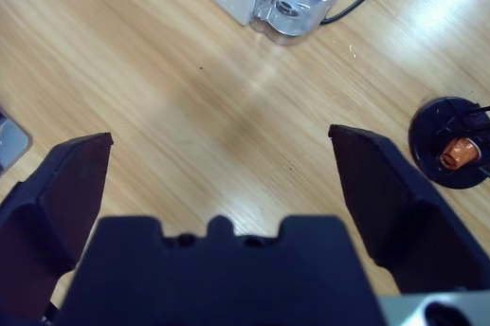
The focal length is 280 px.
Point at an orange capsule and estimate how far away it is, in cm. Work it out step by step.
Pixel: (458, 149)
Endpoints: (452, 140), (464, 166)
Apparent span = √((464 - 452)² + (166 - 140)²) = 29 px
Actual span ≈ 3.0 cm
Depth = focal length · actual span / apparent span = 280 · 3.0 / 29 = 29.0 cm
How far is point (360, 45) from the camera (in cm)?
35.1
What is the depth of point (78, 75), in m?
0.333
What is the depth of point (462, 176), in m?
0.325
